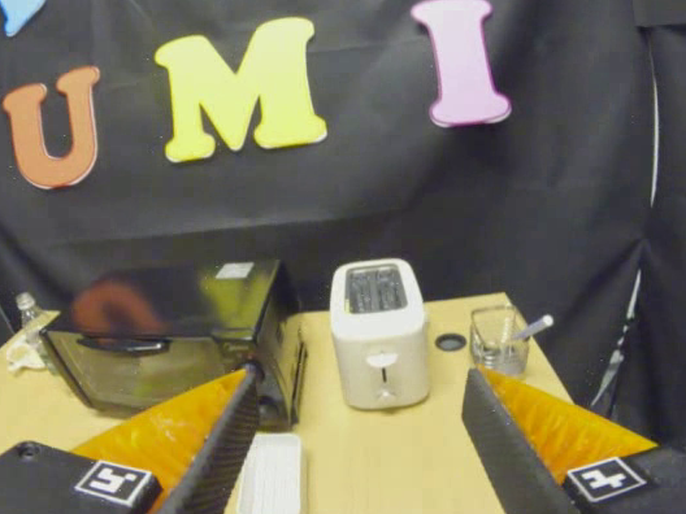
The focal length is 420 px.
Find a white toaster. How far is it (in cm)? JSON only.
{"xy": [381, 330], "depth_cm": 51.4}
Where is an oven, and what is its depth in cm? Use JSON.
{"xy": [170, 330], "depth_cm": 48.0}
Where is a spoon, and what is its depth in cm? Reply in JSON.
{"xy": [542, 325], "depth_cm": 49.3}
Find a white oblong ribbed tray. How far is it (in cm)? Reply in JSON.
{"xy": [270, 482], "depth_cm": 41.1}
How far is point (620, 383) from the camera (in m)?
0.95
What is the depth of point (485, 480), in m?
0.39
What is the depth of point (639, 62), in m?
0.73
